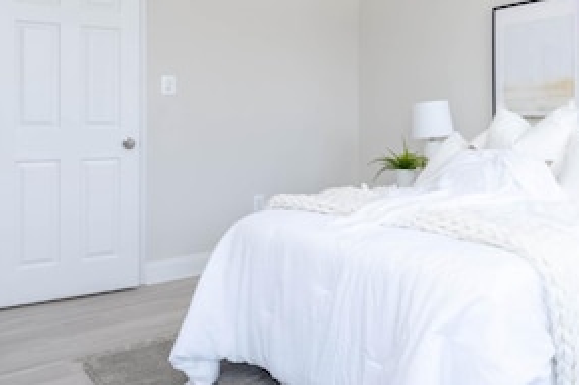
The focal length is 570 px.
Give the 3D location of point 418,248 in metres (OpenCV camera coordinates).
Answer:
(0.39, 0.17, 1.69)

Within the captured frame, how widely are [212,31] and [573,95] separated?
2402 millimetres

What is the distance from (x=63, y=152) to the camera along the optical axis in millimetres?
3517

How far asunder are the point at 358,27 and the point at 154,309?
8.94 feet

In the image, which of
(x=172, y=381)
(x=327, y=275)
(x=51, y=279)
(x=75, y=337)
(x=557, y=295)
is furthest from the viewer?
(x=51, y=279)

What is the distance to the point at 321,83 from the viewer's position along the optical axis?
14.7ft

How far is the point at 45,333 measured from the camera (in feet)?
10.0

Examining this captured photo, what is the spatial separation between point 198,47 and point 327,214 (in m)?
2.13

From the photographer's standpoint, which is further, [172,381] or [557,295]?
[172,381]

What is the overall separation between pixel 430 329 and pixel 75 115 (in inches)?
109

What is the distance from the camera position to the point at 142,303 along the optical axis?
11.5ft

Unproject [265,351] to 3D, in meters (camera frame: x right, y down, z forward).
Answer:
(-0.08, 0.58, 2.20)

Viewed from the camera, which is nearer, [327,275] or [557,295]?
[557,295]

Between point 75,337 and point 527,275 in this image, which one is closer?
point 527,275

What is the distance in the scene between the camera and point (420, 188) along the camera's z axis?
271cm

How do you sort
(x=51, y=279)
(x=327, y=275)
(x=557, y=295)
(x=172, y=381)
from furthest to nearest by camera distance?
(x=51, y=279), (x=172, y=381), (x=327, y=275), (x=557, y=295)

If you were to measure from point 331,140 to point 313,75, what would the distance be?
54 cm

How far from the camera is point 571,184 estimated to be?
7.80 feet

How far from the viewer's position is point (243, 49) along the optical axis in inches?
161

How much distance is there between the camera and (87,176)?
11.8 feet

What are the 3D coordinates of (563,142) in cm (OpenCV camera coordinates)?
(136, -25, 266)

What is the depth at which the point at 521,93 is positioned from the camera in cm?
330

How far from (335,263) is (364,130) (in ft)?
9.59
